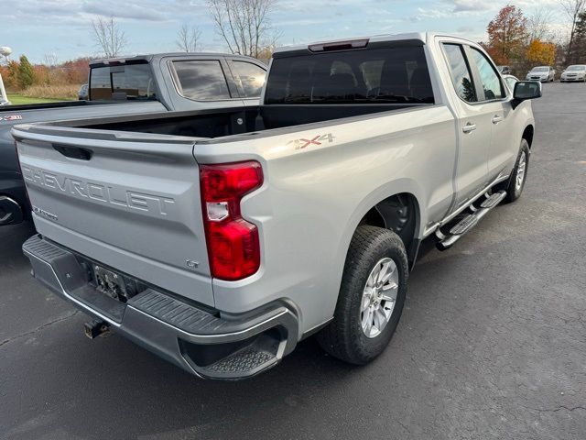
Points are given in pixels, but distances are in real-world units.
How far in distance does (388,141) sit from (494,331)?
1601mm

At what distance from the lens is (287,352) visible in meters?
2.11

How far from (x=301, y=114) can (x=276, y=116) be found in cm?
35

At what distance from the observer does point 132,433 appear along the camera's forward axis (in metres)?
2.35

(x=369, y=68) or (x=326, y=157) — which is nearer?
(x=326, y=157)

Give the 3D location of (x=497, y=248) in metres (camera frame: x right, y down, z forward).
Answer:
(2.09, 0.29, 4.51)

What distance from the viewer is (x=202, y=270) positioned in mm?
1905

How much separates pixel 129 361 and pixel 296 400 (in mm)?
1181

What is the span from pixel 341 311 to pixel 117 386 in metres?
1.47

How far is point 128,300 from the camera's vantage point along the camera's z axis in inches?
85.0

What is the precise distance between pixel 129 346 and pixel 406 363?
74.6 inches

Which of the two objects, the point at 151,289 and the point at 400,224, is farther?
the point at 400,224

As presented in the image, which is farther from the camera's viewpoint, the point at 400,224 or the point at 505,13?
the point at 505,13

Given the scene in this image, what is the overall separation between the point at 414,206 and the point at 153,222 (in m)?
1.86

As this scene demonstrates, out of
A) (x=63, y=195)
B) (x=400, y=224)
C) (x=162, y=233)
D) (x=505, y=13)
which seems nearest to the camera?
(x=162, y=233)

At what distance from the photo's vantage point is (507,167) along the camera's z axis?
16.7 ft

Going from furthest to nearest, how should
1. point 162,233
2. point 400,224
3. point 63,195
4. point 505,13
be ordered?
point 505,13, point 400,224, point 63,195, point 162,233

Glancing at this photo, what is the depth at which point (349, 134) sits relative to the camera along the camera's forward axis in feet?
7.45

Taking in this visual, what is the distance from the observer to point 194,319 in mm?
1938

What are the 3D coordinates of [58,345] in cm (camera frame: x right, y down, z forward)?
(-168, 89, 316)

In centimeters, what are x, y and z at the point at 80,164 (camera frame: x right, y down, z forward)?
(-109, -28, 226)

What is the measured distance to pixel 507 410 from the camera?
7.86ft

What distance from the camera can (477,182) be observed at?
4.13 meters
